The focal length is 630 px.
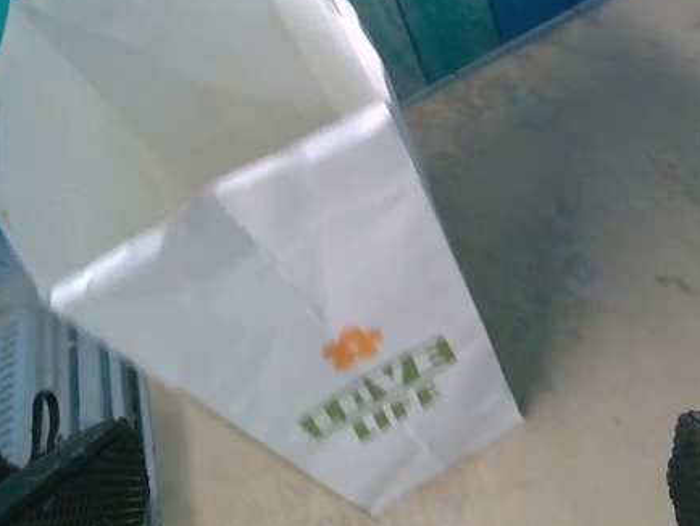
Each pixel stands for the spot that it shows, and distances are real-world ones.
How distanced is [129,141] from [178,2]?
0.083 m

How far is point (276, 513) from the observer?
408 mm

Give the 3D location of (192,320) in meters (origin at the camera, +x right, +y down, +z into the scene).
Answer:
(-0.050, 0.018, 0.209)

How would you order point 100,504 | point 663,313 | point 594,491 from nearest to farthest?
point 100,504 → point 594,491 → point 663,313

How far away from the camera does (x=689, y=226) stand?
393mm

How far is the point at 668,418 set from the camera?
0.343m

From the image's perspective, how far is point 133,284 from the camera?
0.616ft

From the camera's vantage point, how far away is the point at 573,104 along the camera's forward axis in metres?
0.480

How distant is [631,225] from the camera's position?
41.0 cm

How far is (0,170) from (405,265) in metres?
0.152

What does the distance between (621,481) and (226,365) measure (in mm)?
234

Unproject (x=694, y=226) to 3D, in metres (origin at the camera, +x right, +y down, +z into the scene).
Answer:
(0.223, -0.023, 0.391)

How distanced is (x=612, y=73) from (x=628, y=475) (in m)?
0.308

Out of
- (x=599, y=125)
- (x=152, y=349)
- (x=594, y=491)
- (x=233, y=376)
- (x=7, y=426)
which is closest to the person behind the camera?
(x=152, y=349)

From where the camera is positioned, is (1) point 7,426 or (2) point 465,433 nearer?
(2) point 465,433

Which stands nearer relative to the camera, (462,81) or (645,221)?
(645,221)

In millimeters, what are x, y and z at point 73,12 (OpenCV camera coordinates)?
(-135, -123, 312)

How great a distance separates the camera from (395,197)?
0.200 meters

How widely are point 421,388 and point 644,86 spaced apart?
1.048ft

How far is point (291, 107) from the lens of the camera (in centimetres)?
39.1

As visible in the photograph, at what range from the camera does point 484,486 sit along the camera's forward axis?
365 mm

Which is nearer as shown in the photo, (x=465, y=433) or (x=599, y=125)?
(x=465, y=433)

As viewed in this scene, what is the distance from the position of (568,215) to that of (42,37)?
33.5 centimetres
